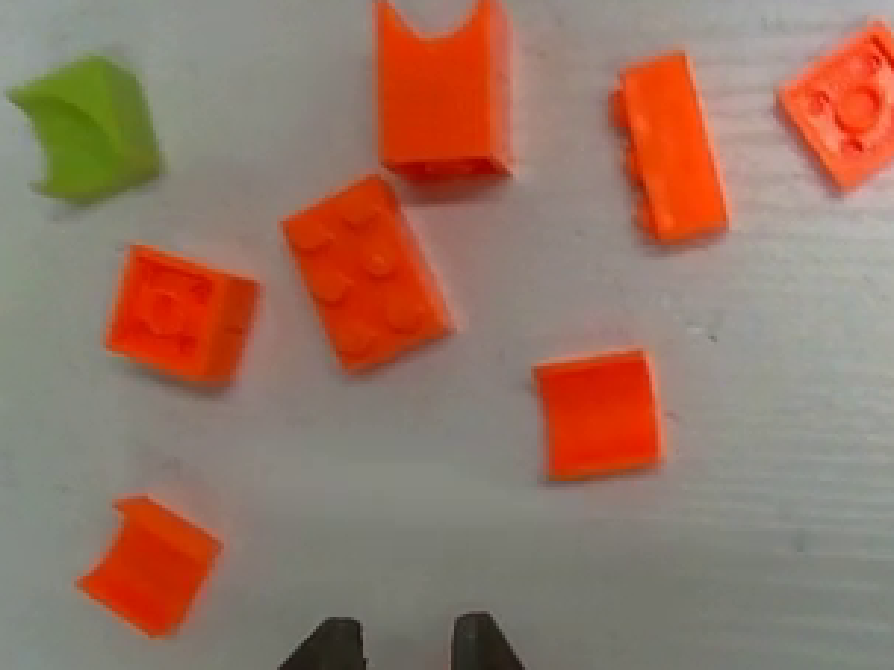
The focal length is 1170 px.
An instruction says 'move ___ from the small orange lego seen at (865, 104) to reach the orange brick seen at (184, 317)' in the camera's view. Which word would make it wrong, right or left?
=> right
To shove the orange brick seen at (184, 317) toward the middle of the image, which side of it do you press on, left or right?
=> left
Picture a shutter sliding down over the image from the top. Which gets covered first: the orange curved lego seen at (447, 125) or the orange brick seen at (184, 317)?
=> the orange curved lego
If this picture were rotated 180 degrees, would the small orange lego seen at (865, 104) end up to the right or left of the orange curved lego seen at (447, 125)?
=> left
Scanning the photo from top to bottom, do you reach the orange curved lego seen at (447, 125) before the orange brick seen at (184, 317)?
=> yes
